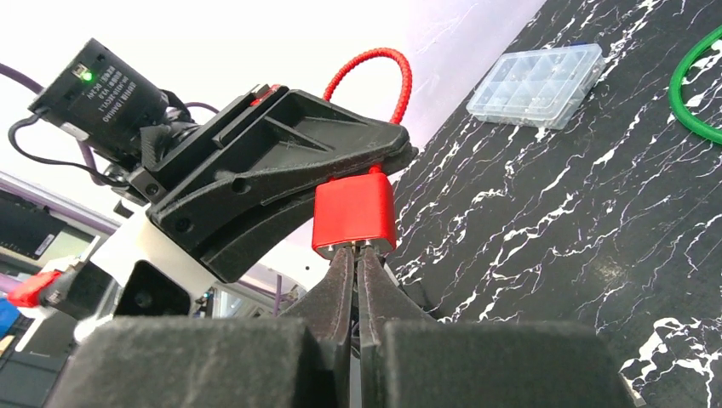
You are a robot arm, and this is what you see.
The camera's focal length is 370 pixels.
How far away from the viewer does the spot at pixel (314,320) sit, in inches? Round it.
3 in

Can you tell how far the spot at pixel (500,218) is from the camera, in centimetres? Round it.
57 cm

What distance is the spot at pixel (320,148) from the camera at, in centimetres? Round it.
18 cm

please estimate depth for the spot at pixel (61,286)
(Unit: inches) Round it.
7 in

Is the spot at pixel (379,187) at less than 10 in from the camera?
Yes

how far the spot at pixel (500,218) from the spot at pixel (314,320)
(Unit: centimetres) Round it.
54 cm

